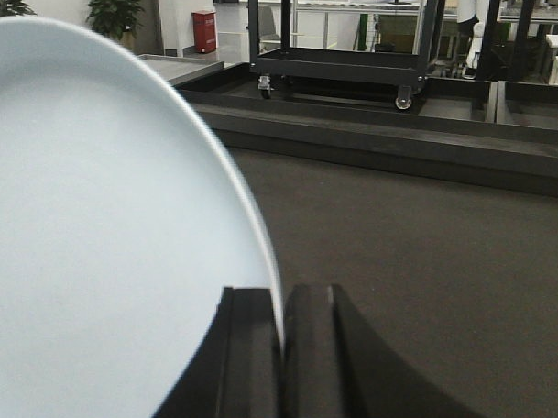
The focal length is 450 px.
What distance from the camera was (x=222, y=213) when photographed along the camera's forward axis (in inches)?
5.64

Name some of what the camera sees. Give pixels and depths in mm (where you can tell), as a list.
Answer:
- black wheeled cart (338,66)
- large pale blue-white plate (103,245): 156 mm

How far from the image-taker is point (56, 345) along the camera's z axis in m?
0.161

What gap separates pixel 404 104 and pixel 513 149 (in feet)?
2.222

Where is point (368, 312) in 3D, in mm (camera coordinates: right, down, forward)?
(114, 131, 582)

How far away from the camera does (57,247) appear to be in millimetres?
161

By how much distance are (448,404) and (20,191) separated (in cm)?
15.5

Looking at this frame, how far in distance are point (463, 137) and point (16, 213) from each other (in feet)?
3.160

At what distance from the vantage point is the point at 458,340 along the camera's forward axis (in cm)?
53.6

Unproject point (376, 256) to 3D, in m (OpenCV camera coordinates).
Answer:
(0.146, 0.071, 0.687)

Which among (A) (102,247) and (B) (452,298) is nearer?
(A) (102,247)

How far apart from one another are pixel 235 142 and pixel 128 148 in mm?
902

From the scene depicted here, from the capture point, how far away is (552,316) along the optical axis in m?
0.570

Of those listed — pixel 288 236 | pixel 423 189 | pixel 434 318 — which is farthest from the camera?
pixel 423 189

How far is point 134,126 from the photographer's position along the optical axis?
0.150m

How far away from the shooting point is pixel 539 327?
0.554 m

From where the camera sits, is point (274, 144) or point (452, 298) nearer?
point (452, 298)

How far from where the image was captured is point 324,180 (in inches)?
35.73
